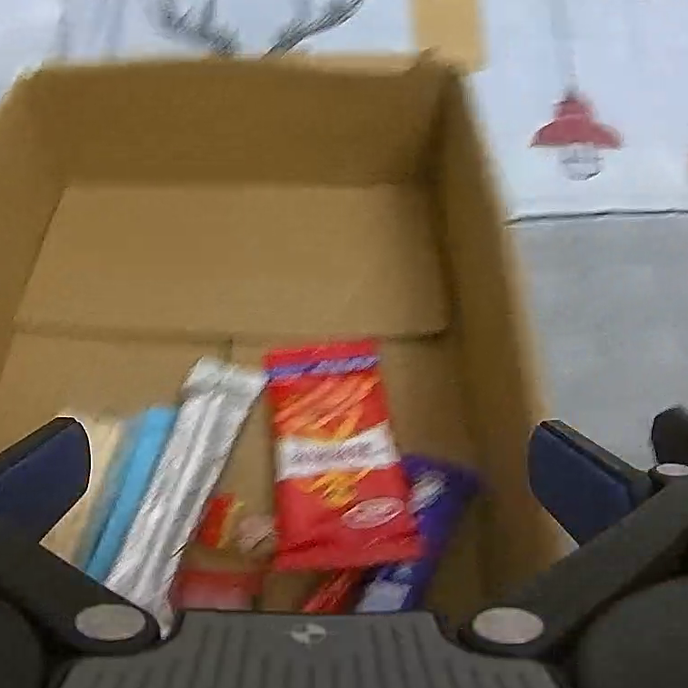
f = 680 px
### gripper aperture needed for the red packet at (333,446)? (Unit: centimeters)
~5.7 centimeters

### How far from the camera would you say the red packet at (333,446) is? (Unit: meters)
~0.307 meters

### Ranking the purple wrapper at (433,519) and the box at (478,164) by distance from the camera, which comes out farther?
the box

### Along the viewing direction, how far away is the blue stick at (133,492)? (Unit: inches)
~11.6 inches

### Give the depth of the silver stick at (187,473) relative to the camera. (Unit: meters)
~0.303 meters

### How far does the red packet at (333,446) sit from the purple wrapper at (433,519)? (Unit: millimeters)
~58 millimeters

